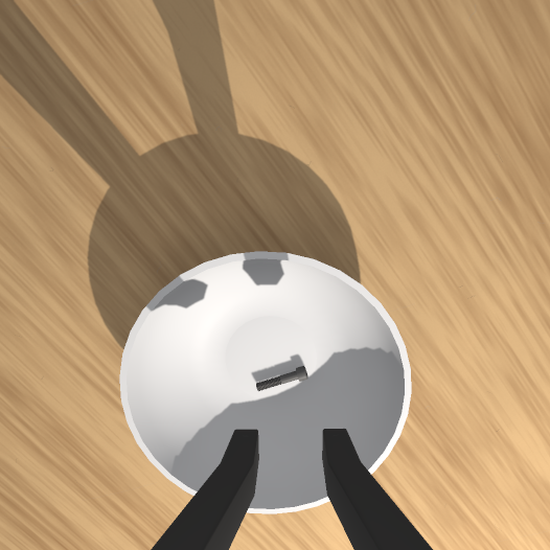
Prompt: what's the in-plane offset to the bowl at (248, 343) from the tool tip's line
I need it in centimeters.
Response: 2.3 centimeters to the left; 2.0 centimeters up

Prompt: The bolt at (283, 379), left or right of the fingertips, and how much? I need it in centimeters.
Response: 0.4 centimeters to the left

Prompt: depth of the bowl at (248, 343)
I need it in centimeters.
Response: 19.0 centimeters

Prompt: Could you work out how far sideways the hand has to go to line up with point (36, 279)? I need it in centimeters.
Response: 13.7 centimeters to the left

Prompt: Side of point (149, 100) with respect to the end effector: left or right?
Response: left

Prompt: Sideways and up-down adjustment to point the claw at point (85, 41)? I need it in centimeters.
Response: 9.4 centimeters to the left; 16.7 centimeters up

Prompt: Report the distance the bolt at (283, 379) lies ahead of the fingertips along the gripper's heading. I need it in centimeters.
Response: 5.4 centimeters

